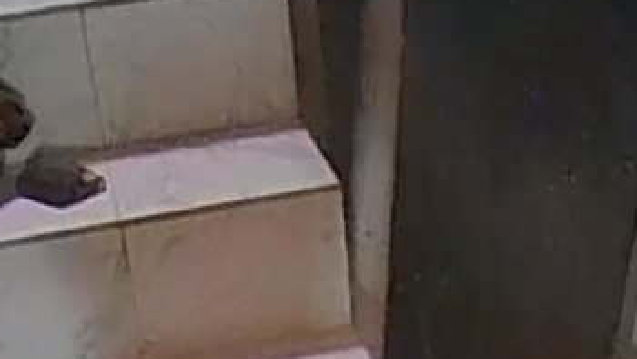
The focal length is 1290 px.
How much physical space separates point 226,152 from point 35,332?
379 millimetres

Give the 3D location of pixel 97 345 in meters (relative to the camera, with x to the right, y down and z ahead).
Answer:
(-0.327, 0.245, 1.892)

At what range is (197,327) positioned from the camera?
74.78 inches

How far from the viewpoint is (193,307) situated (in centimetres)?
186.7

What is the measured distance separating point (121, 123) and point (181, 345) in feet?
1.701

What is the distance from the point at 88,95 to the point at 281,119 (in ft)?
1.098

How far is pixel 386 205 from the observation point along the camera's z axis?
2.017 meters

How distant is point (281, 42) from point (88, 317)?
0.515 m

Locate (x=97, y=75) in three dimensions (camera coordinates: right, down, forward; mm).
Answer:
(-366, -171, 2127)

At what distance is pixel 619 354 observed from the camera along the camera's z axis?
2399 mm

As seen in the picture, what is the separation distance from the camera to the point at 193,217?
5.693ft

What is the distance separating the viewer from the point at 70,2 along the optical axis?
197.7 cm

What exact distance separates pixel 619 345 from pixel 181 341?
89.1 centimetres

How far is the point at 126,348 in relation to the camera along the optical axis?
191.3 cm

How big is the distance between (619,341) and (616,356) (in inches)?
3.81

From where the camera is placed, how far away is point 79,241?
68.11 inches

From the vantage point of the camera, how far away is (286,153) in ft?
6.049

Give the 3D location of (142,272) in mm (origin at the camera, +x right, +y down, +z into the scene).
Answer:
(-246, 130, 1796)
